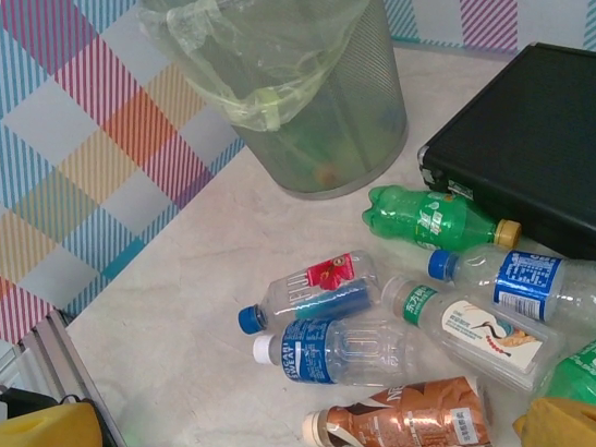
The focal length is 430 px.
The remaining forward travel before the fingers are even with the blue label @ x=526, y=278 is 24.9 cm.
The lateral shift required before the jaws line up with the blue label @ x=526, y=278 is 18.5 cm to the right.
The photo places the green plastic bottle @ x=428, y=218 at a depth of 43.1 cm.
The left-right offset of the crumpled brown-labelled bottle @ x=417, y=419 with respect to the end effector is 8.7 cm to the right.
For alignment with the green plastic bottle @ x=428, y=218, the direction of travel is right.
